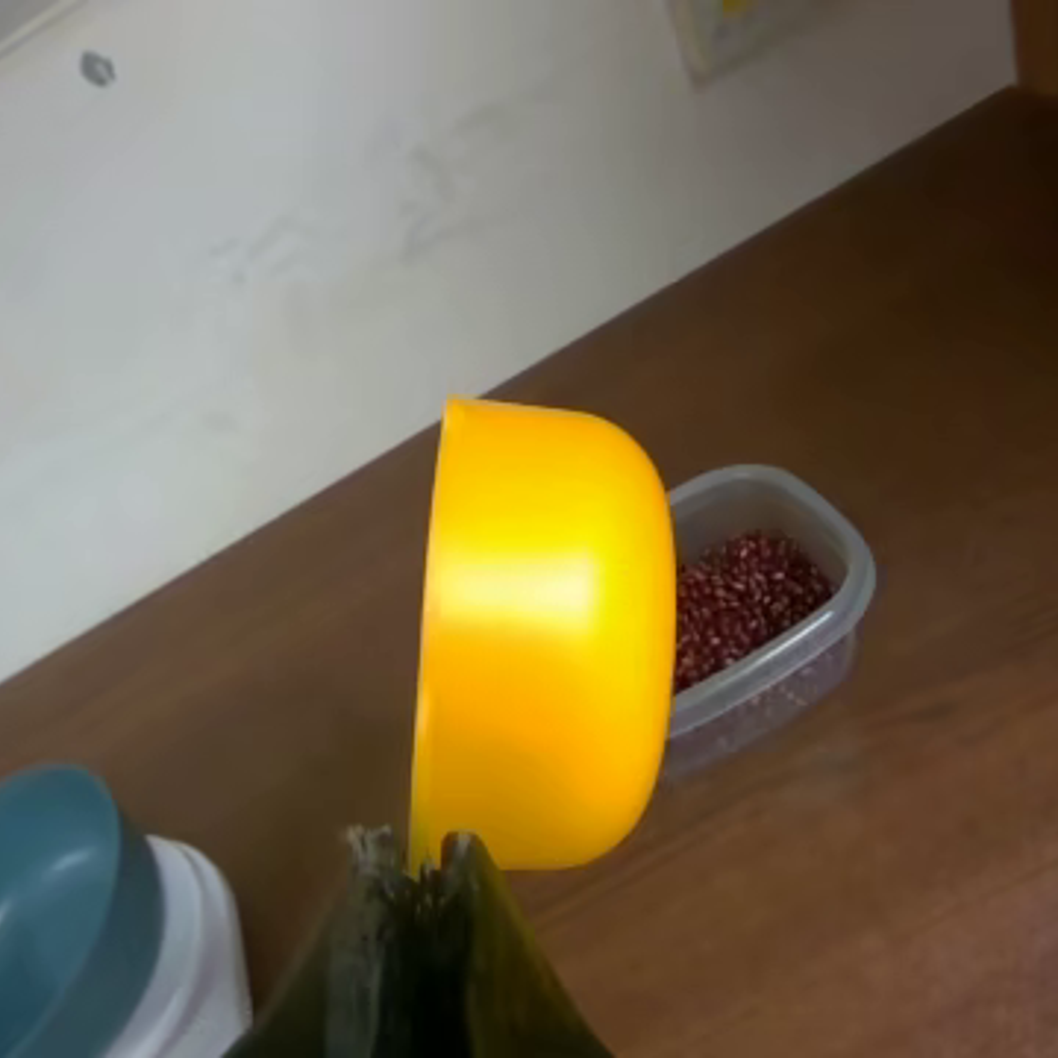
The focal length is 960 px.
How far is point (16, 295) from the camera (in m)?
0.627
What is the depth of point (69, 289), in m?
0.633
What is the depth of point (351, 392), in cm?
73.0
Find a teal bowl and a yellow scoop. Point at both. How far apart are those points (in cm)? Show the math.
Teal bowl: pixel (1, 971), depth ≈ 51.0 cm
Yellow scoop: pixel (548, 606), depth ≈ 9.9 cm
Gap in the image plane ≈ 33.5 cm
Depth gap = 51.0 - 9.9 = 41.1 cm
Straight-line distance = √(gap in the image plane² + depth gap²) = √(33.5² + 41.1²) = 53.0 cm
